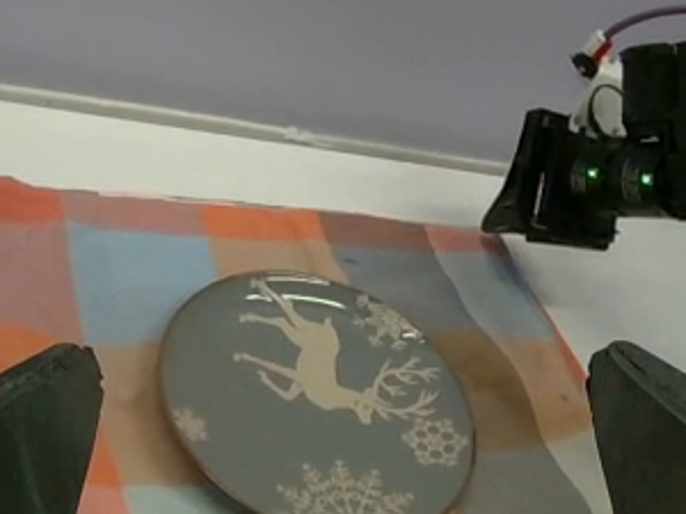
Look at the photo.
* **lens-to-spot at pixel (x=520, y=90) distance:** 0.885 m
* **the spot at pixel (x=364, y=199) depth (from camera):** 0.788 m
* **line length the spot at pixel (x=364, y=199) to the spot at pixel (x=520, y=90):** 0.218 m
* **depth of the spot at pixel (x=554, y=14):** 0.829 m
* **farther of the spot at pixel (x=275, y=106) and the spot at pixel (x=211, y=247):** the spot at pixel (x=275, y=106)
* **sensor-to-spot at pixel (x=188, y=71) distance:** 0.772 m
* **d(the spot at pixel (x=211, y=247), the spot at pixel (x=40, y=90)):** 0.207 m
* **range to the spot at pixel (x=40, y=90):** 0.729 m
